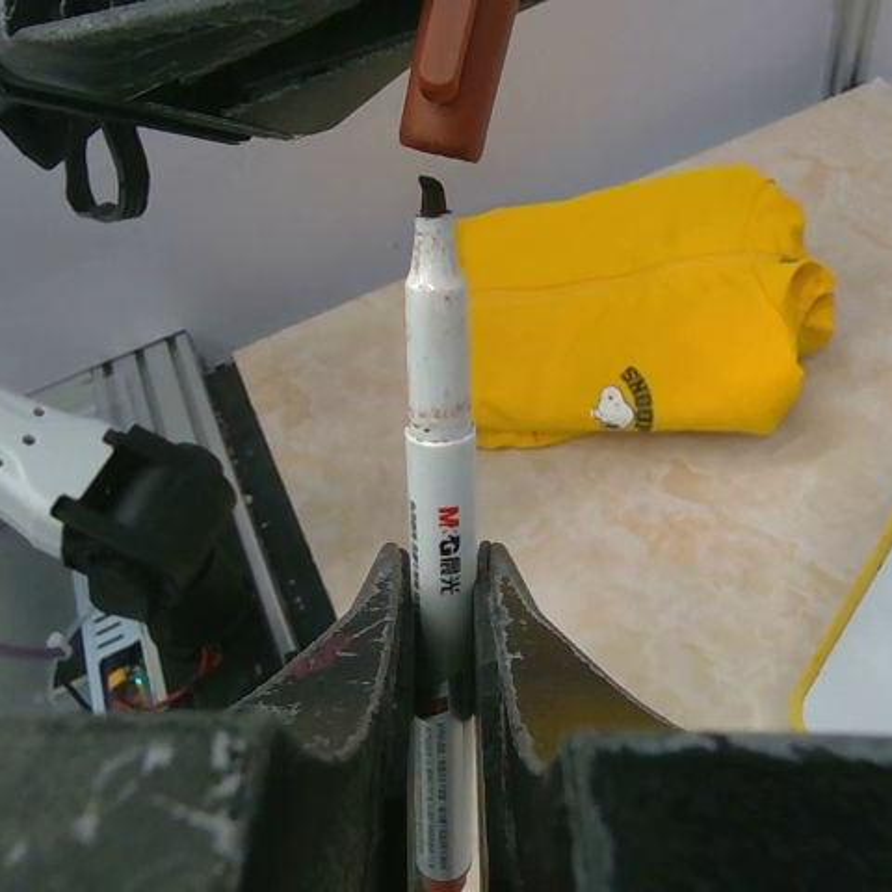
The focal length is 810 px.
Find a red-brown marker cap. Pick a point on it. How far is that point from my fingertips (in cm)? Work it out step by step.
Where the fingertips would meet: pixel (454, 562), depth ≈ 14.9 cm
Red-brown marker cap: pixel (467, 91), depth ≈ 9.6 cm
Forward = object depth - fingertip depth = 9.6 - 14.9 = -5.3 cm
Right of the fingertips ≈ 0.3 cm
Down from the fingertips ≈ -6.4 cm
Total distance = √(forward² + right² + down²) = √((-5.3)² + 0.3² + (-6.4)²) = 8.3 cm
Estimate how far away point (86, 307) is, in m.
0.677
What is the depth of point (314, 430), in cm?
62.3
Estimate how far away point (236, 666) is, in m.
0.493
